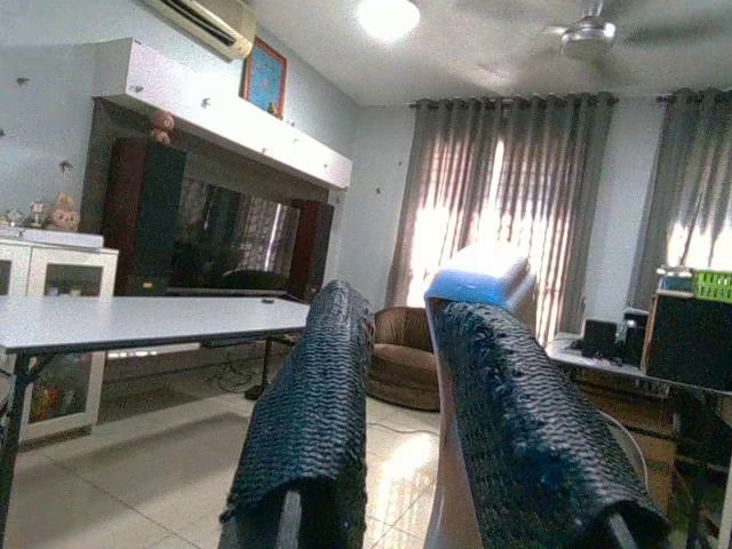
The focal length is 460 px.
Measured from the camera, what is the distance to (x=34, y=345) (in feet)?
3.118

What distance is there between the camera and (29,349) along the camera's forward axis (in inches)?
37.13
